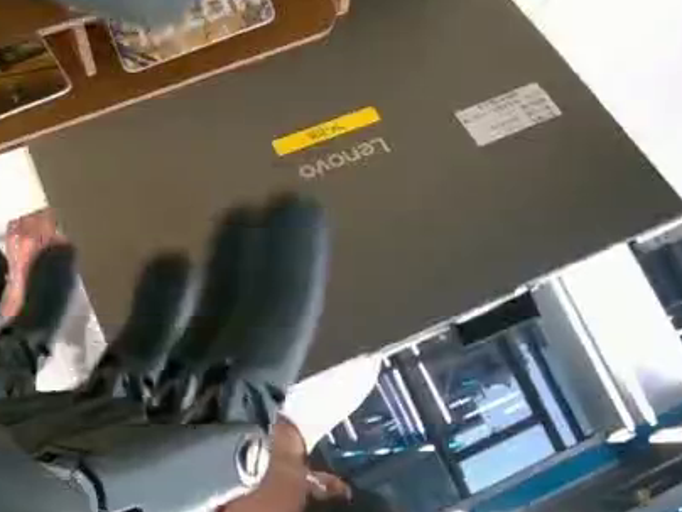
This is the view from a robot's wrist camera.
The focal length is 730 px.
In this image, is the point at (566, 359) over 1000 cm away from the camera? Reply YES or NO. NO
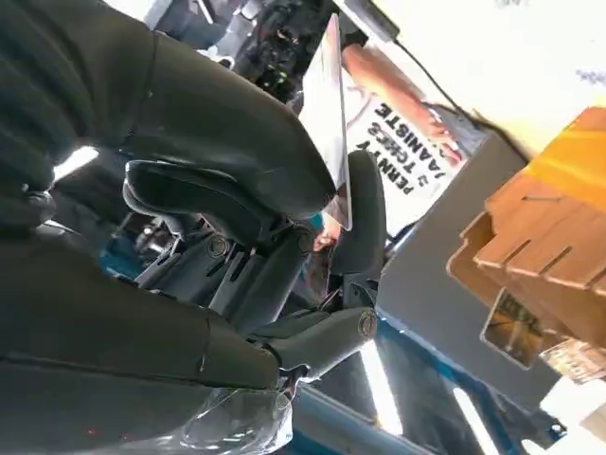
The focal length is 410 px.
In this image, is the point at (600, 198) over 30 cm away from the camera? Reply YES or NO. NO
